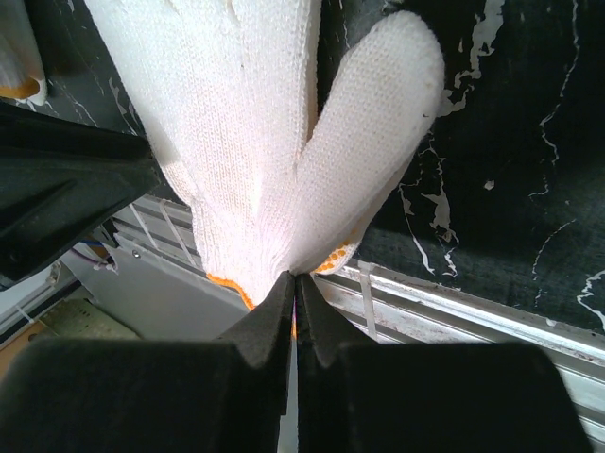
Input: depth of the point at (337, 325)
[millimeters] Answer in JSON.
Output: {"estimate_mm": 90}
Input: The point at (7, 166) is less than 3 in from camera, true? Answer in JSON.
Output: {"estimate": false}
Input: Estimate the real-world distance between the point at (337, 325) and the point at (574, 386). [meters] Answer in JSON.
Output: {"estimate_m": 0.12}
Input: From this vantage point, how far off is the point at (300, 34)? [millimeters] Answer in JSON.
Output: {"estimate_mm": 105}
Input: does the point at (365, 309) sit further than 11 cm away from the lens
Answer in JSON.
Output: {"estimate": true}
